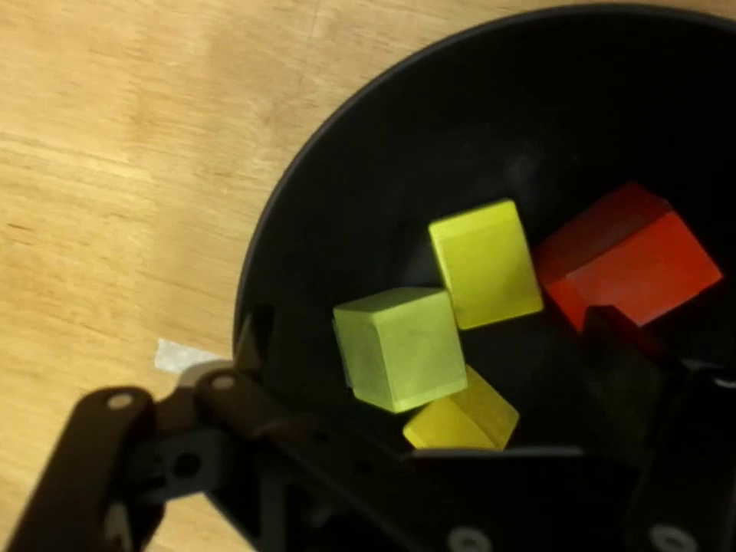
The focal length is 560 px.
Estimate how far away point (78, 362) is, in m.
0.245
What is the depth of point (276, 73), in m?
0.209
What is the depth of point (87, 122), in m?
0.228
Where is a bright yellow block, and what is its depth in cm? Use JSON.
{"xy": [469, 420], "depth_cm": 19.0}
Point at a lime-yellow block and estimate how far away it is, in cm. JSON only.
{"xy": [394, 326], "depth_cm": 17.5}
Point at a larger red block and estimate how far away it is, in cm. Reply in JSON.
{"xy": [622, 259], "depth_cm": 15.7}
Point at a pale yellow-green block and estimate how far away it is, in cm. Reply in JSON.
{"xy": [479, 236], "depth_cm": 18.0}
